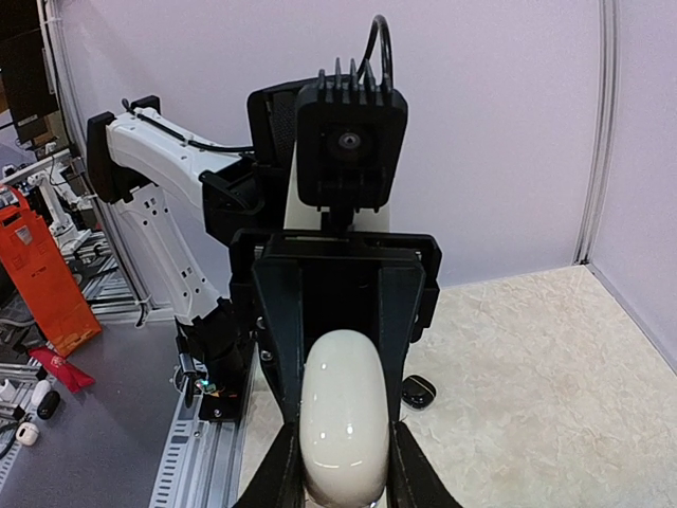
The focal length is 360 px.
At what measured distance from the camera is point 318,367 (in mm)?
92

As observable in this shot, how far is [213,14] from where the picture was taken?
0.46 meters

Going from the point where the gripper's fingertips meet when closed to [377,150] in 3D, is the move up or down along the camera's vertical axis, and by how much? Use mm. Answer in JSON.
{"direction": "up", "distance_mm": 86}

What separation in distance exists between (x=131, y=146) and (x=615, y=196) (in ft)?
2.72

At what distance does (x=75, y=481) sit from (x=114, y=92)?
2.148 ft

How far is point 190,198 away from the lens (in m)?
0.30

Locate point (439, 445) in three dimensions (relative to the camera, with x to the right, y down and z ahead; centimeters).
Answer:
(13.1, 25.4, 41.9)

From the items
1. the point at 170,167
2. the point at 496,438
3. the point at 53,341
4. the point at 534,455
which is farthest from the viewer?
the point at 53,341

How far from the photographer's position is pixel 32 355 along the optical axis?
600mm

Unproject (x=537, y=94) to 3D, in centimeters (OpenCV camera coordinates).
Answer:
(36.2, -28.9, 55.0)

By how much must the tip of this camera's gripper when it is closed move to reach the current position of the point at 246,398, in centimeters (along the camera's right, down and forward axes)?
(-14.7, 17.6, 42.9)

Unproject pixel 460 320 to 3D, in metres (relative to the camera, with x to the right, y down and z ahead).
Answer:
(0.215, 0.121, 0.613)

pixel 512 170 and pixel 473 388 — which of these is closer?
pixel 473 388

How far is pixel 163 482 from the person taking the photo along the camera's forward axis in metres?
0.39

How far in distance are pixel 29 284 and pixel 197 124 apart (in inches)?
18.41

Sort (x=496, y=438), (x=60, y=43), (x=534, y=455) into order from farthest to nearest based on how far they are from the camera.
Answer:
(x=60, y=43), (x=496, y=438), (x=534, y=455)

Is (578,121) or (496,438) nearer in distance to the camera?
(496,438)

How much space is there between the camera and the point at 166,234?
0.43 metres

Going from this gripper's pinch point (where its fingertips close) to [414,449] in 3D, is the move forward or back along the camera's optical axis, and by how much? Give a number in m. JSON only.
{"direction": "back", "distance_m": 0.018}

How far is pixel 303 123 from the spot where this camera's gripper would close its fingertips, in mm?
95

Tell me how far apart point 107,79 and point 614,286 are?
1.07 metres

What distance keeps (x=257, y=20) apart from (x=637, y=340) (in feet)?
2.76

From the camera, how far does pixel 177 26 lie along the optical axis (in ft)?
1.53

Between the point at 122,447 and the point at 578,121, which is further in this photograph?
the point at 578,121

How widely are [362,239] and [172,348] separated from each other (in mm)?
602

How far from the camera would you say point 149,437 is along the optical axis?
1.514ft

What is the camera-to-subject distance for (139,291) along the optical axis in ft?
2.36
